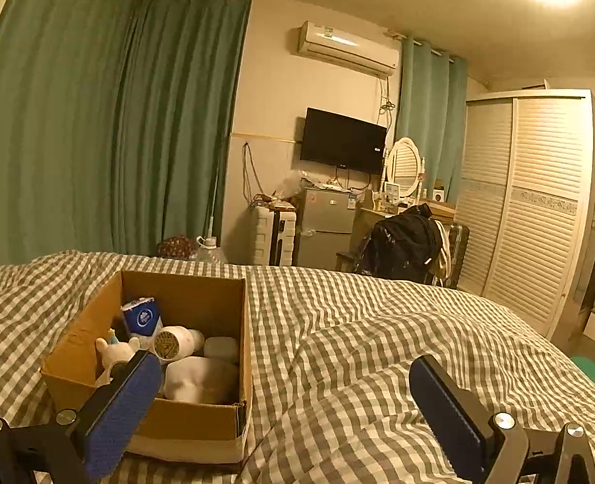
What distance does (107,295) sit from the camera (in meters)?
0.324

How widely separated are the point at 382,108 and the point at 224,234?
5.927 feet

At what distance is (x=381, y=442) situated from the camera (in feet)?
0.632

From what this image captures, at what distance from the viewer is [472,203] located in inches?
103.59

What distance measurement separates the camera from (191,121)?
2193mm

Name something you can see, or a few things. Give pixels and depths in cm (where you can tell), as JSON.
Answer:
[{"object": "checked bedspread", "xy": [360, 379]}, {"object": "white bottle", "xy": [177, 340], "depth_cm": 29.9}, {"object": "cardboard box", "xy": [194, 420], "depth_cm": 18.5}]

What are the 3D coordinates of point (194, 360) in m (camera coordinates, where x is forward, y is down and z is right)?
(0.289, 0.125, -0.110)

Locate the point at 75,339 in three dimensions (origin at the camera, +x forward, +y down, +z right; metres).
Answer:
(0.236, 0.096, -0.230)

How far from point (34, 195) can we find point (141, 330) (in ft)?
3.792

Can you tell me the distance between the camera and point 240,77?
7.084 ft

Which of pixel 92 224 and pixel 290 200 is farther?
pixel 290 200

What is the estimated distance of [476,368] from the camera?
35.1cm

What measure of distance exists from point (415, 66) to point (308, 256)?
2.169 metres

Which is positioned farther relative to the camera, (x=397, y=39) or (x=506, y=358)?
(x=397, y=39)

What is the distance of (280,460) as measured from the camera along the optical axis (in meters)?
0.208

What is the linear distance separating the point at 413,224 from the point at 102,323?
4.850 feet

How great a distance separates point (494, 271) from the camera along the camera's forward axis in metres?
2.290

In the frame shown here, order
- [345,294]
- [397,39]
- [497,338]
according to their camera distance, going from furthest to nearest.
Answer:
[397,39], [345,294], [497,338]
